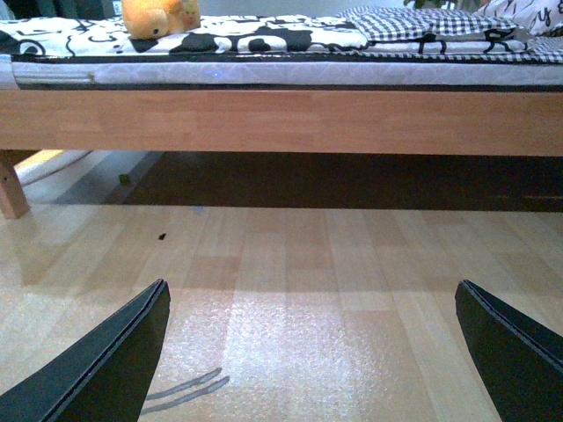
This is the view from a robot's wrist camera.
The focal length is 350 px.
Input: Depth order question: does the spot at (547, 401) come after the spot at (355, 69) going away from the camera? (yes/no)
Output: No
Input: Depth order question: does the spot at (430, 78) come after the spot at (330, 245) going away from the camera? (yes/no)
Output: No
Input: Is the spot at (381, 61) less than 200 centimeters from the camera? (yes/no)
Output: Yes
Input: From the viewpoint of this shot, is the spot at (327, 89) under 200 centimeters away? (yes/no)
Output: Yes
